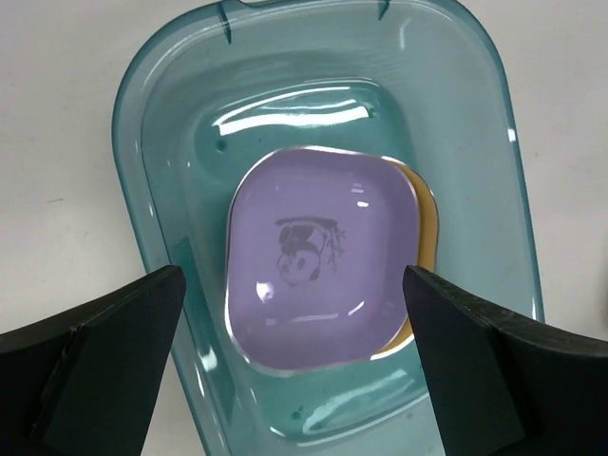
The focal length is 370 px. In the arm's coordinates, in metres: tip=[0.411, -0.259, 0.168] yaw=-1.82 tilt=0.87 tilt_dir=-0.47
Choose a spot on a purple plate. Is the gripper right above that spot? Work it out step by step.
Purple plate: at (324, 228)
Spot straight below the gripper: (258, 249)
Error right in the picture ≈ 0.049 m
Error up in the picture ≈ 0.014 m
Picture right, in the arm's axes = (cos(yaw), sin(yaw)) = (cos(-1.82), sin(-1.82)) = (-0.247, -0.969)
Picture up, in the arm's axes = (-sin(yaw), cos(yaw)) = (0.969, -0.247)
Move = error right · picture right + error up · picture up = 0.049 · (-0.247, -0.969) + 0.014 · (0.969, -0.247) = (0.001, -0.051) m
Target = tip + move = (0.411, -0.259) + (0.001, -0.051) = (0.412, -0.310) m
Length of the move = √(0.001² + (-0.051)²) = 0.051 m
Lined up (within 0.02 m)? 0.051 ≥ 0.02, so no
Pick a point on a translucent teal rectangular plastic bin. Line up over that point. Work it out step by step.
Translucent teal rectangular plastic bin: at (235, 83)
Spot straight below the gripper: (258, 249)
Error right in the picture ≈ -0.013 m
Error up in the picture ≈ 0.119 m
Picture right, in the arm's axes = (cos(yaw), sin(yaw)) = (cos(-1.82), sin(-1.82)) = (-0.247, -0.969)
Picture up, in the arm's axes = (-sin(yaw), cos(yaw)) = (0.969, -0.247)
Move = error right · picture right + error up · picture up = -0.013 · (-0.247, -0.969) + 0.119 · (0.969, -0.247) = (0.119, -0.017) m
Target = tip + move = (0.411, -0.259) + (0.119, -0.017) = (0.530, -0.276) m
Length of the move = √(0.119² + (-0.017)²) = 0.120 m
Lined up already (within 0.02 m)? 0.120 ≥ 0.02, so no
